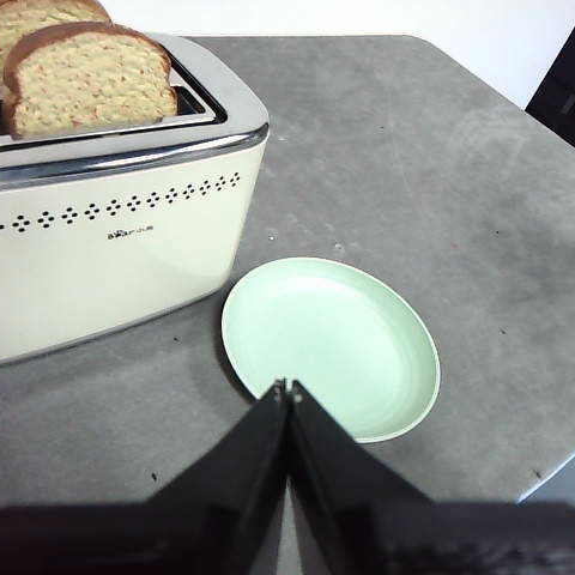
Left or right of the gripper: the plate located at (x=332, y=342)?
The plate located at (x=332, y=342)? right.
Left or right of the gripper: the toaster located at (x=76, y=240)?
The toaster located at (x=76, y=240)? left.
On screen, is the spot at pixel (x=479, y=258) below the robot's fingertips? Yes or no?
No.
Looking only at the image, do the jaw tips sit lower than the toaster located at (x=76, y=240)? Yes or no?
Yes.
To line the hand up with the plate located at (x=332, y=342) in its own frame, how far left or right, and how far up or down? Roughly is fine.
It's 4 centimetres right and 15 centimetres down.
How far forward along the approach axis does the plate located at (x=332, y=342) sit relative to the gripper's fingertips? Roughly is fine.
Around 34 centimetres forward.
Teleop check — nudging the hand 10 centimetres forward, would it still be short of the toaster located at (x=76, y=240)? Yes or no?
Yes.
